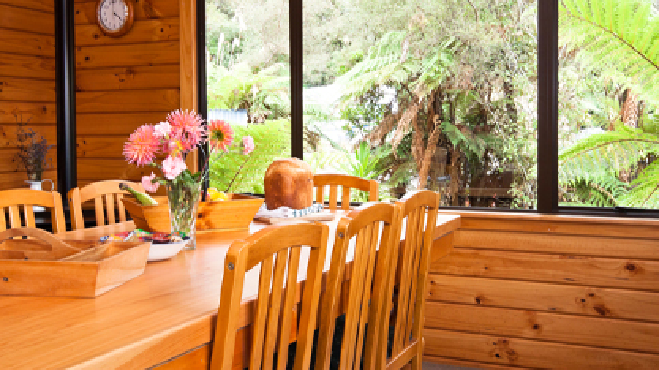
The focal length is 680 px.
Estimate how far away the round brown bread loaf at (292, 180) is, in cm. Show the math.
Edge pixels: (291, 157), (291, 208)
Real size ≈ 19.9 cm
Apparent size = 208 − 157 = 51 px
Distance = focal length × real size ÷ apparent size = 680 × 19.9 ÷ 51 = 265.3 cm
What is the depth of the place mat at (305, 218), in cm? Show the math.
Edge pixels: (254, 220), (335, 215)
Real size ≈ 30.6 cm
Apparent size = √((335 − 254)² + (220 − 215)²) = 81 px
Distance = focal length × real size ÷ apparent size = 680 × 30.6 ÷ 81 = 256.9 cm
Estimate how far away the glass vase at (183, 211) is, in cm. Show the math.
Edge pixels: (187, 182), (187, 249)
Real size ≈ 19.5 cm
Apparent size = 249 − 182 = 67 px
Distance = focal length × real size ÷ apparent size = 680 × 19.5 ÷ 67 = 197.9 cm
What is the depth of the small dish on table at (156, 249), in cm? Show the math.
Edge pixels: (99, 239), (182, 250)
Real size ≈ 22.4 cm
Apparent size = √((182 − 99)² + (250 − 239)²) = 84 px
Distance = focal length × real size ÷ apparent size = 680 × 22.4 ÷ 84 = 181.3 cm
